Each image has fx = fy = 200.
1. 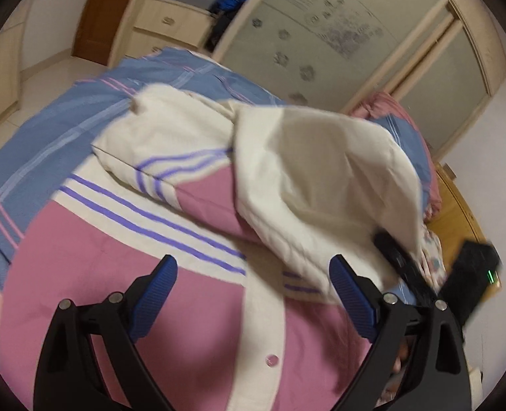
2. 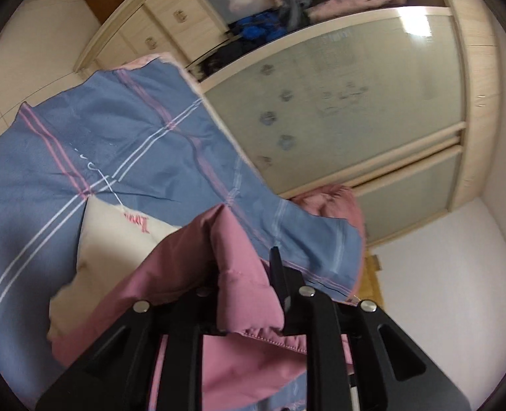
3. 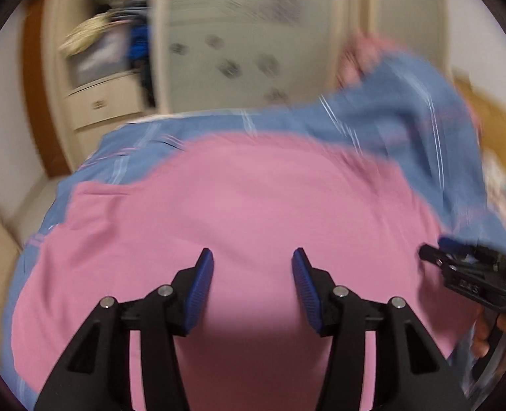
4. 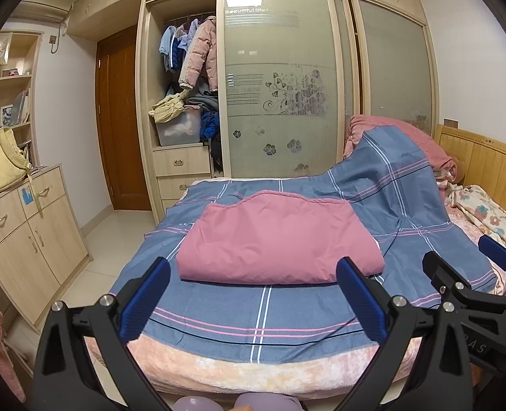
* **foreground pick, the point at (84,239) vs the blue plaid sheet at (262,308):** the blue plaid sheet at (262,308)
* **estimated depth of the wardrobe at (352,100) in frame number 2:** 78.7 cm
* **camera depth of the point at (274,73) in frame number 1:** 89.1 cm
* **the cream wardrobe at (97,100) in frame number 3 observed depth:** 66.0 cm
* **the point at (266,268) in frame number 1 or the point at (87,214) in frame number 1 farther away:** the point at (266,268) in frame number 1
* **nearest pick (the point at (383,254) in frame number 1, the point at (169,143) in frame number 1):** the point at (383,254) in frame number 1
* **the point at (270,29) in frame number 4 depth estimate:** 93.6 cm
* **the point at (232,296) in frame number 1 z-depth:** 20.3 cm
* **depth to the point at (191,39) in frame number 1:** 76.9 cm
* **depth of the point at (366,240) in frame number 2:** 164.1 cm
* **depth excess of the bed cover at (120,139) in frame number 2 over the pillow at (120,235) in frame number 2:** 7.9 cm
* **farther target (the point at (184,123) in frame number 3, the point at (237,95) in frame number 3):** the point at (237,95) in frame number 3
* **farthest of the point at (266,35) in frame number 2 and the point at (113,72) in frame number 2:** the point at (266,35) in frame number 2
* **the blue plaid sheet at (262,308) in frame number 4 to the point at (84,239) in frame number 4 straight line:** 198.1 cm
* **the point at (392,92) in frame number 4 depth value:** 107.7 cm
